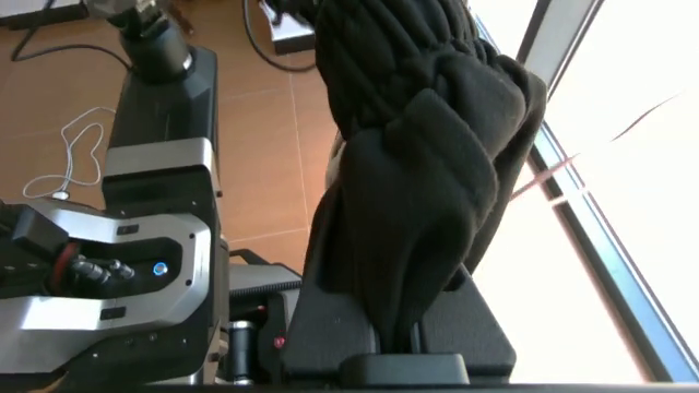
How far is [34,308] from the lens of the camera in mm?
351

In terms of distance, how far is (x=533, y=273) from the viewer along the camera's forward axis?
118.5cm

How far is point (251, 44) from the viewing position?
1915 millimetres

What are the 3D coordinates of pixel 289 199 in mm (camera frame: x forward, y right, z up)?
(1391, -229, -9)

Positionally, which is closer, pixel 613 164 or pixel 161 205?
pixel 161 205

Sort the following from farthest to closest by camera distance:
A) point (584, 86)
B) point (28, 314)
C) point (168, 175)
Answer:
point (584, 86), point (168, 175), point (28, 314)

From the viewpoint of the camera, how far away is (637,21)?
1.05 metres

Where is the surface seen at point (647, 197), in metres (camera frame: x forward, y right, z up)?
(1.148, 0.985, 0.000)

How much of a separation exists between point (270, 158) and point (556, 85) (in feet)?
3.79

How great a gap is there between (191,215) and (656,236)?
4.516 ft

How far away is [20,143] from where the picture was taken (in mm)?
1678

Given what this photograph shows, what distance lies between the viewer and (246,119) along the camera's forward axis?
162.6cm

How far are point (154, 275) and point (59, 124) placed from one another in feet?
5.98

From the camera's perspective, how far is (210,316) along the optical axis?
405 mm

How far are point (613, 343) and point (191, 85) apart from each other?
1324 millimetres

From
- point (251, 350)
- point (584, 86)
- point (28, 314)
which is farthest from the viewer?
point (584, 86)

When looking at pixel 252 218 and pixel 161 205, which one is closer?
pixel 161 205

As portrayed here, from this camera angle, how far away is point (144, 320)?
0.38 metres

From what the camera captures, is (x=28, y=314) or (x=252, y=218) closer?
(x=28, y=314)

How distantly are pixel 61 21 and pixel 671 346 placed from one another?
11.008 ft

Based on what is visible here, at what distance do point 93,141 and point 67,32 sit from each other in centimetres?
104.7

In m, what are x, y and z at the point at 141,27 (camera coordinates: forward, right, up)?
(0.480, -0.285, 0.234)

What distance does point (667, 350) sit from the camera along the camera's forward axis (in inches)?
39.34
